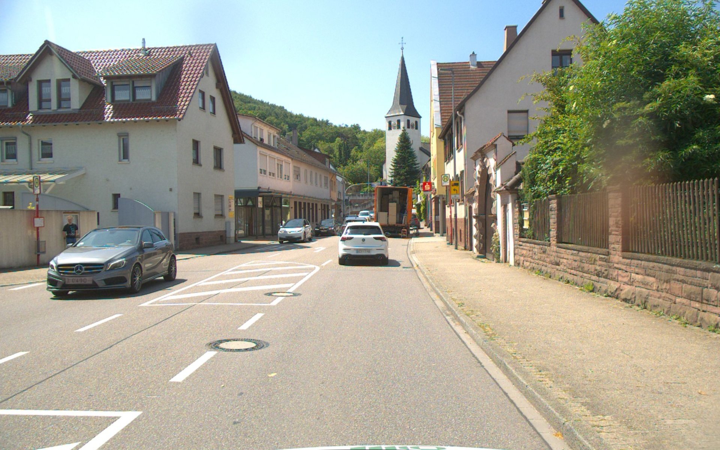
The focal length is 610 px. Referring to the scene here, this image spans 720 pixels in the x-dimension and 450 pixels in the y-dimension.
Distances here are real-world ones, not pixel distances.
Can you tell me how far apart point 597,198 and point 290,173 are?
4587 cm

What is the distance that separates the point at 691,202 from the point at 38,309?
1109 cm

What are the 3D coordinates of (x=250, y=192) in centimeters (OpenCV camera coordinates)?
(-883, -210, 4639)

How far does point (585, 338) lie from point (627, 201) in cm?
361

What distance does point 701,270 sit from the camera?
7.76 m

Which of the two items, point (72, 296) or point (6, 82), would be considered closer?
point (72, 296)

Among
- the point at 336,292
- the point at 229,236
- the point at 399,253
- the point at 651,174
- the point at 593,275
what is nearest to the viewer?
the point at 651,174

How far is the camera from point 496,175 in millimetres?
20985

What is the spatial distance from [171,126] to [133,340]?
88.0 ft

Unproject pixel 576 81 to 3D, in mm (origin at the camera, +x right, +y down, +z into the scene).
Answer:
(3877, -2436, 11115)

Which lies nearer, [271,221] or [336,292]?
[336,292]

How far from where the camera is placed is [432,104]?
5199 cm

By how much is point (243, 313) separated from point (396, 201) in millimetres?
43260

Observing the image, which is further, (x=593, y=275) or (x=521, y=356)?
(x=593, y=275)

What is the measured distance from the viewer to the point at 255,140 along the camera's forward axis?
49338 millimetres

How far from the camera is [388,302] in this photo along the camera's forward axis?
1164 centimetres

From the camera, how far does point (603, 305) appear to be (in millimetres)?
9612

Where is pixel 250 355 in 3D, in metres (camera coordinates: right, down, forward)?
(-1.34, 1.48, 7.01)

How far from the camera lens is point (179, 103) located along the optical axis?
109 feet

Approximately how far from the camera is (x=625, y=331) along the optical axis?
7541 millimetres

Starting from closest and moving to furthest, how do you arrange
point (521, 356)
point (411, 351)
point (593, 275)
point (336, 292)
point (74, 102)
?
point (521, 356) → point (411, 351) → point (593, 275) → point (336, 292) → point (74, 102)

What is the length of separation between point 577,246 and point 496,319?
14.1ft

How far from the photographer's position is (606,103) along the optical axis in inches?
448
